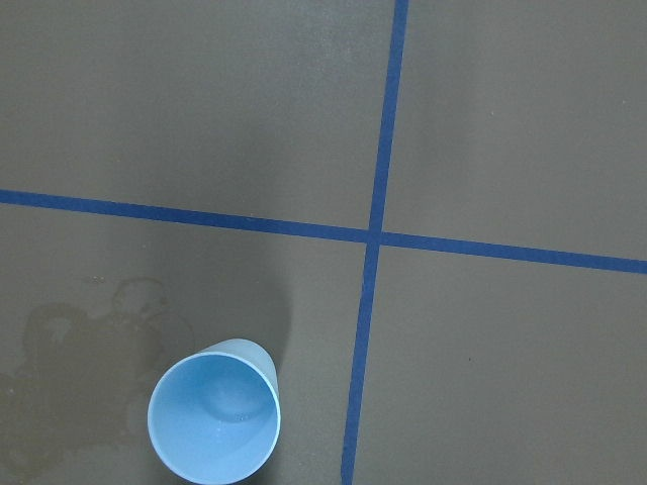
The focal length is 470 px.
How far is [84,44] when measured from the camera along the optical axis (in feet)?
1.13

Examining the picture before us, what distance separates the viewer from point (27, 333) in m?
0.35

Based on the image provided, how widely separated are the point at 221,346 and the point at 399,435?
0.15 m

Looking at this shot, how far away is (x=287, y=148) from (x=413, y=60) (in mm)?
115

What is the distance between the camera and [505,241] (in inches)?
13.89

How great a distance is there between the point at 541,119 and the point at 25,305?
41.1cm

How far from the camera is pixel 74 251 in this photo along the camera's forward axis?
13.67 inches

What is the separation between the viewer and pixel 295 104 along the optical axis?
13.72 inches

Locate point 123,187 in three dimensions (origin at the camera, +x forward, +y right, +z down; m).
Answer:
(0.347, -0.149, -0.040)

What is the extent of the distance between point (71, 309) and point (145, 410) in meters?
0.09

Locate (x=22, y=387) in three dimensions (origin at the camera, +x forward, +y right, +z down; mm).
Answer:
(348, -226, 110)

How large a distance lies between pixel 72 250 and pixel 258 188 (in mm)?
146

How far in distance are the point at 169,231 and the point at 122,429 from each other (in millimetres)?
154

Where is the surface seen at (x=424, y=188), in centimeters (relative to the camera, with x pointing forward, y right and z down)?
(35.1, 7.5, -3.9)

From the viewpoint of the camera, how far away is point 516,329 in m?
0.35

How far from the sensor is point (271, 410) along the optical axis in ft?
1.06

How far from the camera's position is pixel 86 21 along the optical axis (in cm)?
34.5

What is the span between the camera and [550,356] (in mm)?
355
